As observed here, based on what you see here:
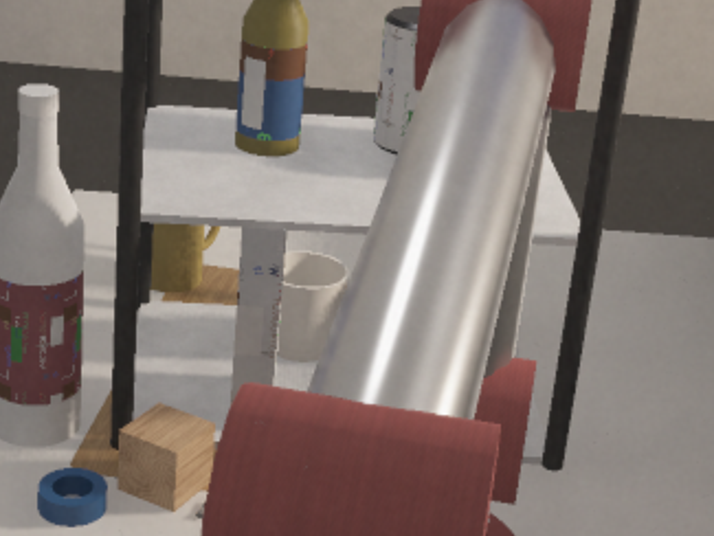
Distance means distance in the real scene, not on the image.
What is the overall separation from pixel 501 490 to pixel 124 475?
32.6 centimetres

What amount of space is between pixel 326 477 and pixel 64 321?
2.189ft

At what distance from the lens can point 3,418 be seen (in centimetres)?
129.4

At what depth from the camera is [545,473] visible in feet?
4.39

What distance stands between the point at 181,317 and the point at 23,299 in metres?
0.29

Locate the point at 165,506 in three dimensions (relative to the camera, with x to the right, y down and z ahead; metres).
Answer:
(-0.151, 0.188, 1.235)

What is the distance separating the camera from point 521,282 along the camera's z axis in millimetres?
1097

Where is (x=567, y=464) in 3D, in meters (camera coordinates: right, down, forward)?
(0.181, 0.169, 1.354)

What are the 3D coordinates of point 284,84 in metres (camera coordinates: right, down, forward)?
(-0.062, -0.158, 1.336)

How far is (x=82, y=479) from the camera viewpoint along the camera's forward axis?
4.050 ft

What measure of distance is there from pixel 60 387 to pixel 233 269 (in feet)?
1.28

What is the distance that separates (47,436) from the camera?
129.8 centimetres

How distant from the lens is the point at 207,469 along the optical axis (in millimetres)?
1265

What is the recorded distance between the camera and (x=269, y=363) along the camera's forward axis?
131.5 centimetres

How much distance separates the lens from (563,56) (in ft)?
3.41

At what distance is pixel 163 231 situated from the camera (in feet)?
5.09
